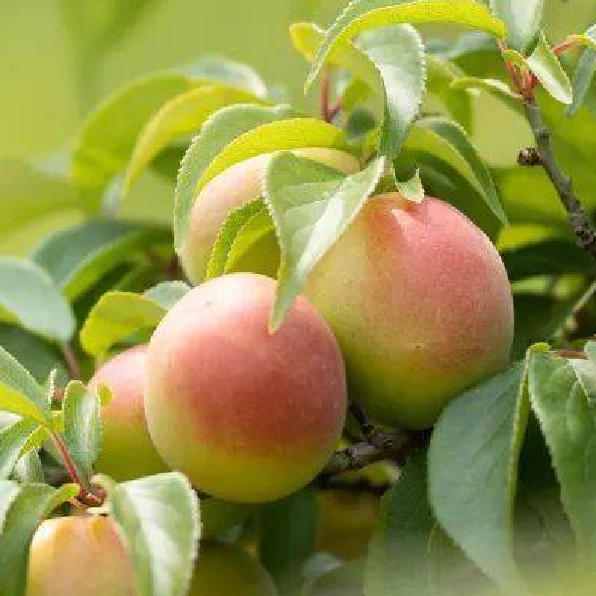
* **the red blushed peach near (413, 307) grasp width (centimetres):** 3.5
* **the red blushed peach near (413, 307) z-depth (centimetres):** 64.6
